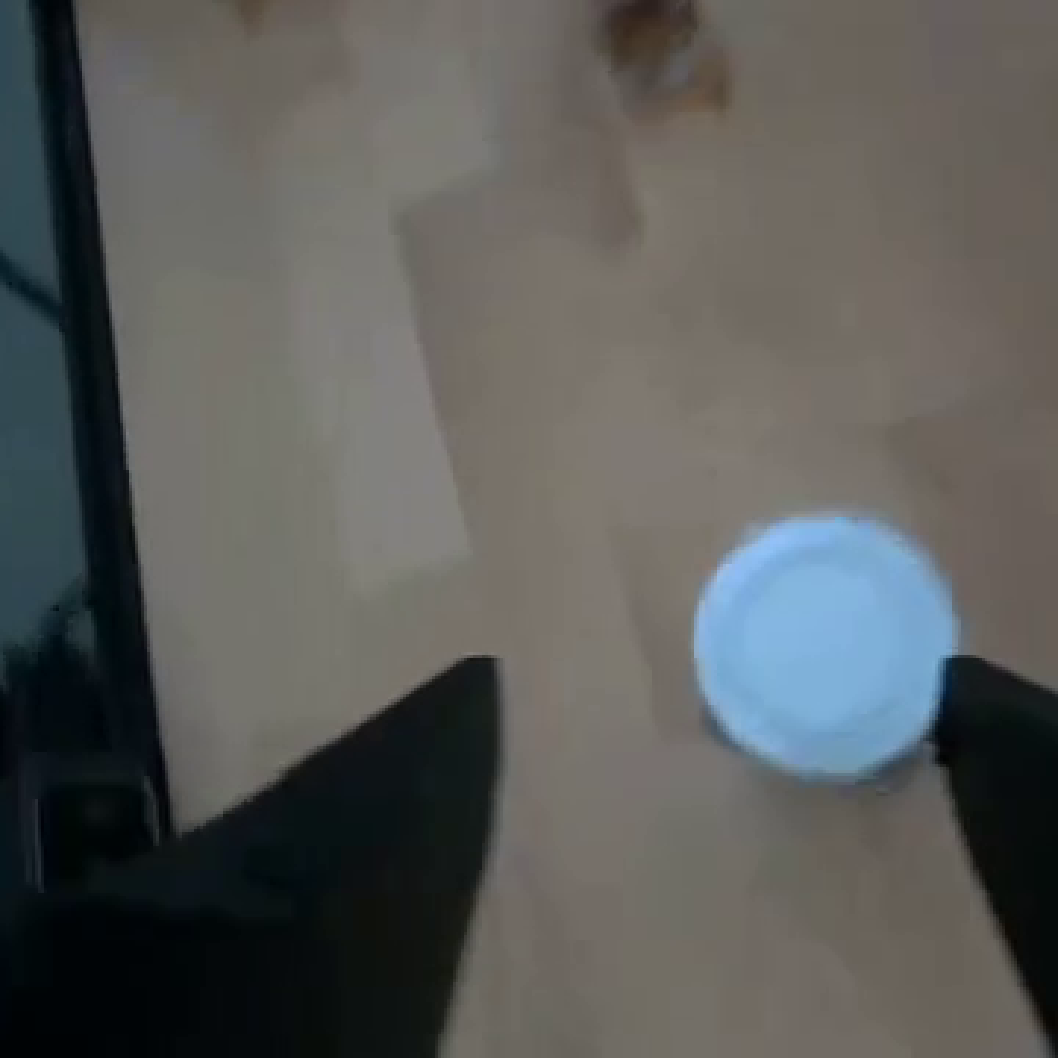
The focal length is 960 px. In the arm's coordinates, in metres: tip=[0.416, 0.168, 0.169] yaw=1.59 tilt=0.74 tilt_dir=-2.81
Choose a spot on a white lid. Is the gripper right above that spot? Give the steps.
White lid: pixel (821, 615)
Spot straight below the gripper: (786, 748)
Offset right in the image ≈ 0.008 m
Offset up in the image ≈ 0.022 m
Image right, in the arm's axes = (cos(yaw), sin(yaw)) = (cos(1.59), sin(1.59)) = (-0.019, 1.000)
Image up, in the arm's axes = (-sin(yaw), cos(yaw)) = (-1.000, -0.019)
Move = offset right × image right + offset up × image up = 0.008 × (-0.019, 1.000) + 0.022 × (-1.000, -0.019) = (-0.022, 0.008) m
New position = tip + move = (0.416, 0.168) + (-0.022, 0.008) = (0.394, 0.176) m
Length of the move = √((-0.022)² + 0.008²) = 0.023 m
Lined up (within 0.02 m)? 0.023 ≥ 0.02, so no
